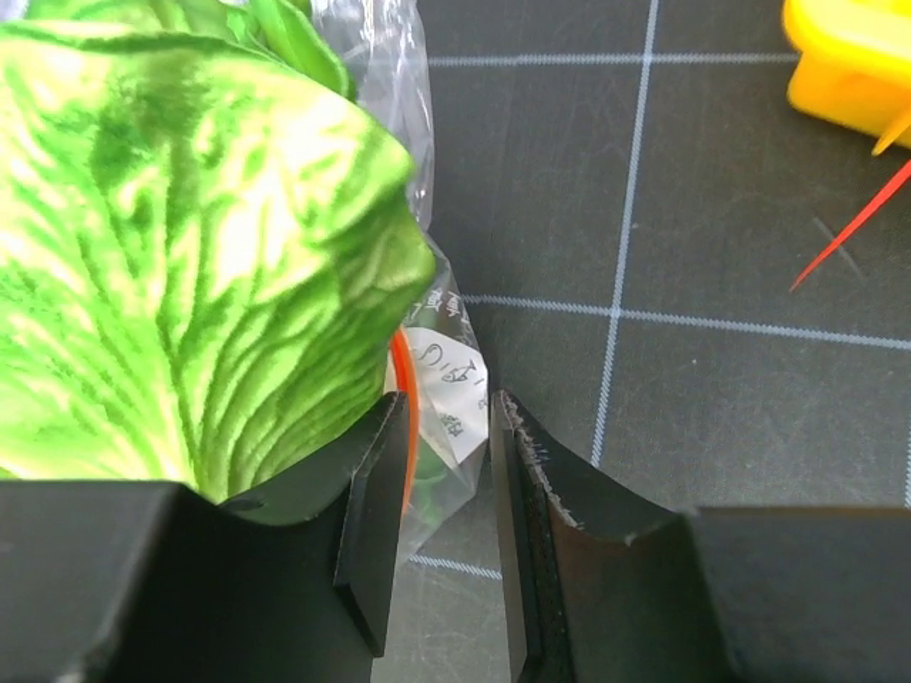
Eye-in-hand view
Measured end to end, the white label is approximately 0.05 meters.
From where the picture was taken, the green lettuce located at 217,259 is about 0.10 meters away.
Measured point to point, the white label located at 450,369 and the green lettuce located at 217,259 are 0.12 meters apart.
